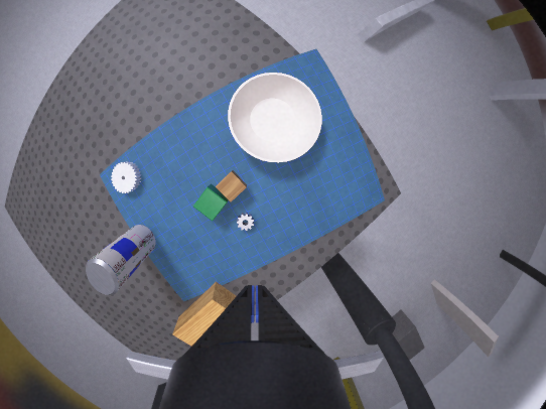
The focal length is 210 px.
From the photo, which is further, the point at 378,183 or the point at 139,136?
the point at 378,183

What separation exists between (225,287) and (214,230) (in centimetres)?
11.2

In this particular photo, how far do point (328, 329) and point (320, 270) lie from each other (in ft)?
1.778

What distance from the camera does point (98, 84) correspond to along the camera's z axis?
240mm

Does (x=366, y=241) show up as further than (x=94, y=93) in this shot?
Yes

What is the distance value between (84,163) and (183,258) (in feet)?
0.837

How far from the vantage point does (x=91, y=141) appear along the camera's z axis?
26.2 cm

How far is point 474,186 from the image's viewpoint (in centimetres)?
121.1

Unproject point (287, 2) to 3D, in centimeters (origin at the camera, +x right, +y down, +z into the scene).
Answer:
(11.2, -110.3, 80.0)

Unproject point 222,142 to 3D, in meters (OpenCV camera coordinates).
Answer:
(-0.072, -0.090, 0.295)

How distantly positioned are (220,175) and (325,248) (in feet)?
0.695

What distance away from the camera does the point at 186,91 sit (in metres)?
0.271

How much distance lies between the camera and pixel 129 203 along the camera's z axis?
0.968 ft

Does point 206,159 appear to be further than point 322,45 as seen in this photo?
No

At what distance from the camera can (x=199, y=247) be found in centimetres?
32.7

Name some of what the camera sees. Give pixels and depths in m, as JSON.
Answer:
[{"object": "bowl", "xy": [274, 117], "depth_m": 0.291}, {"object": "cube", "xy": [232, 185], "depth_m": 0.281}, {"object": "can", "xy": [120, 259], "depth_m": 0.206}, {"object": "block", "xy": [211, 202], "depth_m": 0.279}, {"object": "gear", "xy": [243, 224], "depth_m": 0.316}]

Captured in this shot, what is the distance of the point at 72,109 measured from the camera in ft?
0.784

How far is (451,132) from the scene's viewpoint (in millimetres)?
1079
